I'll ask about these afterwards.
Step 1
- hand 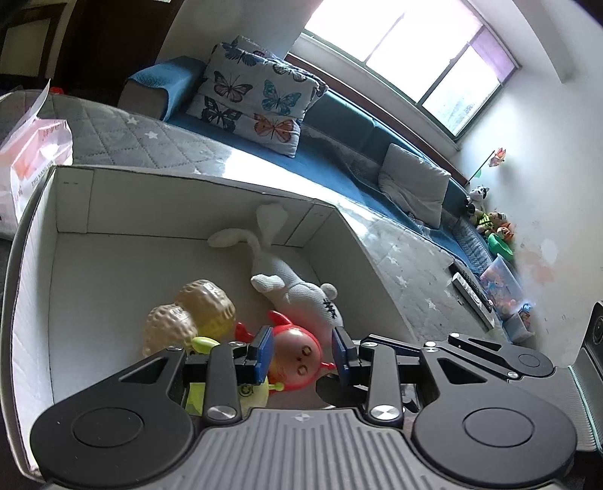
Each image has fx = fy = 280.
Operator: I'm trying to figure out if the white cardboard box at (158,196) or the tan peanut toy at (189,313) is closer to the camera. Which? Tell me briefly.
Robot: The tan peanut toy.
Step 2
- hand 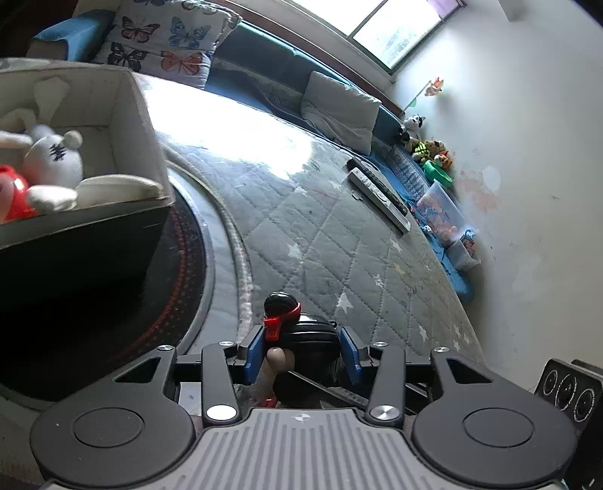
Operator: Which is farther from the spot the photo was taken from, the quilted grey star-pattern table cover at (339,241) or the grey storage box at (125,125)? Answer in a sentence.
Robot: My answer is the quilted grey star-pattern table cover.
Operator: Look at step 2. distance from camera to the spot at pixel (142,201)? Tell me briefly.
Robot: Around 5 inches.
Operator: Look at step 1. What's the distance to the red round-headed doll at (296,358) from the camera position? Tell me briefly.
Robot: Somewhere near 7 inches.
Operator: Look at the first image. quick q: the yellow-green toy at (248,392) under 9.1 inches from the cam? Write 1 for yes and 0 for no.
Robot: 1
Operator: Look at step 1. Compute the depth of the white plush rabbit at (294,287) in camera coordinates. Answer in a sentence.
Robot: The depth is 9 inches.
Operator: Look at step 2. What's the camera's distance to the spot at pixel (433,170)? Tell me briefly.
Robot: 71 inches or so.
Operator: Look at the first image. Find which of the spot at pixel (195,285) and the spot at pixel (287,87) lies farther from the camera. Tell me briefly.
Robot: Looks like the spot at pixel (287,87).
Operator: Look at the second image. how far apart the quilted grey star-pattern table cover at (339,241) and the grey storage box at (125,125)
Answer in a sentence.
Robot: It comes to 11 inches.
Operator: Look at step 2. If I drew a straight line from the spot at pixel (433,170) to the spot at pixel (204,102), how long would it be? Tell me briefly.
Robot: Just about 74 inches.
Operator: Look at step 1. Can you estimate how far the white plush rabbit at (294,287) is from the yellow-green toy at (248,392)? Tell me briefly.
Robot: Estimated: 4 inches.
